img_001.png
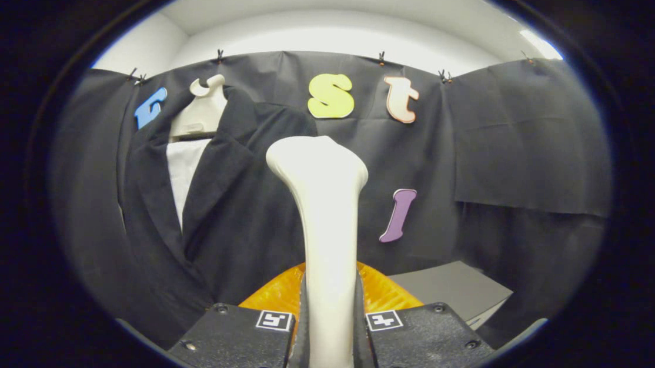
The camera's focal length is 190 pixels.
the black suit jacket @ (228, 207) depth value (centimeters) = 25
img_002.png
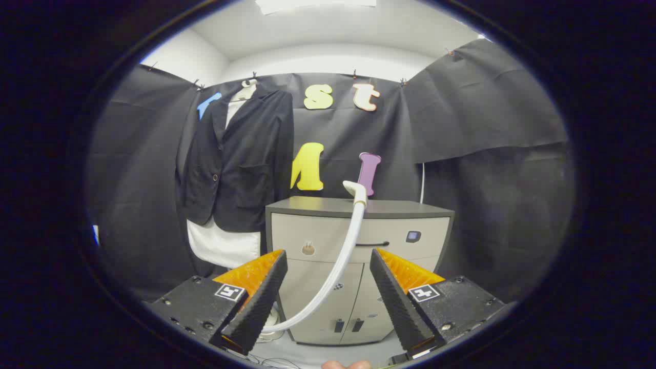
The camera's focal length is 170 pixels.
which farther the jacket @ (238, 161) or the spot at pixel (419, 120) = spot at pixel (419, 120)
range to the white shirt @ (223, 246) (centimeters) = 44
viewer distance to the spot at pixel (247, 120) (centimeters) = 49
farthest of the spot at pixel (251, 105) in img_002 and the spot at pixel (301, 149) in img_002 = spot at pixel (301, 149) in img_002
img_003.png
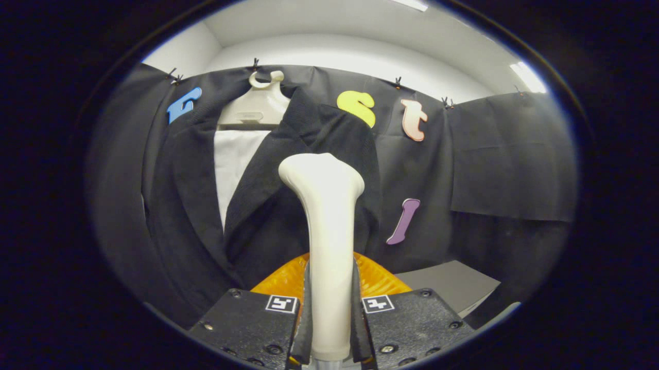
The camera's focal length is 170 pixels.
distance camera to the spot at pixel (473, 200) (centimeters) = 65
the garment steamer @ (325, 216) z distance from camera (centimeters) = 12
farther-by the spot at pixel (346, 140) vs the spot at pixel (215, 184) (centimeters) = 5
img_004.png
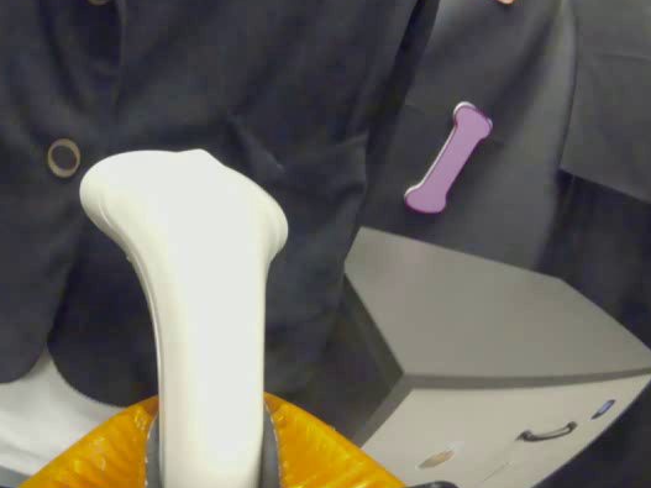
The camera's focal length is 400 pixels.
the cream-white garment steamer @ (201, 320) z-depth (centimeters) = 11
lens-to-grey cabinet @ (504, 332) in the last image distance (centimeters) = 33
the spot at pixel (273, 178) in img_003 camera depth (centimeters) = 19
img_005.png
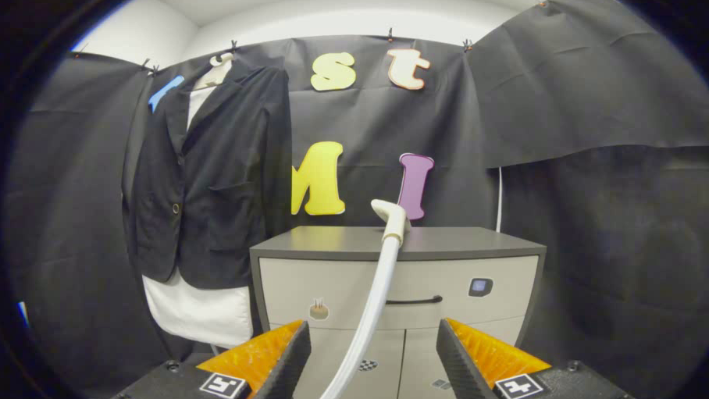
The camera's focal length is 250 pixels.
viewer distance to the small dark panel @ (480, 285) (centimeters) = 36
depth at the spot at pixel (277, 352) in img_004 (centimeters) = 28
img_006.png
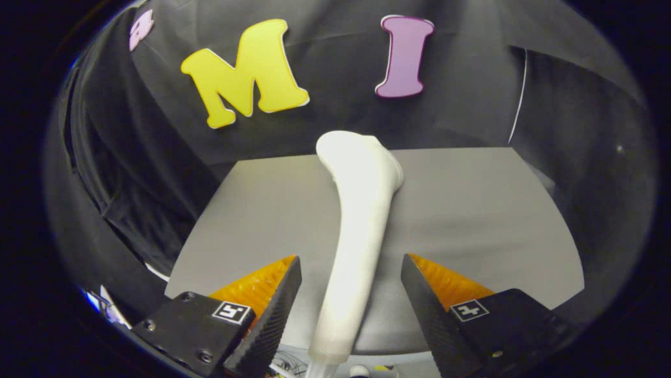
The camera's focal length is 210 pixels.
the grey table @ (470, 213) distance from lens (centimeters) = 18
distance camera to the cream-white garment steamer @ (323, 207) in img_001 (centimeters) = 12
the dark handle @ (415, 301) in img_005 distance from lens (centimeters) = 36
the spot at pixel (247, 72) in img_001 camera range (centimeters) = 67
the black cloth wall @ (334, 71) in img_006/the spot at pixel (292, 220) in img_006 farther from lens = black cloth wall @ (334, 71) in img_006
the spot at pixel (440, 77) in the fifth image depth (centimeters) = 109
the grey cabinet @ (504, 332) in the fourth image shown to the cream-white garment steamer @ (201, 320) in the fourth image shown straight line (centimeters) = 31
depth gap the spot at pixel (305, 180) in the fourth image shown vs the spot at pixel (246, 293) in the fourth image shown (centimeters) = 11
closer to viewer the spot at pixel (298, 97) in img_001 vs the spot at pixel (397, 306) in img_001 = spot at pixel (397, 306) in img_001
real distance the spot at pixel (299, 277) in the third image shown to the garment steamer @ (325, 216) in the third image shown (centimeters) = 5
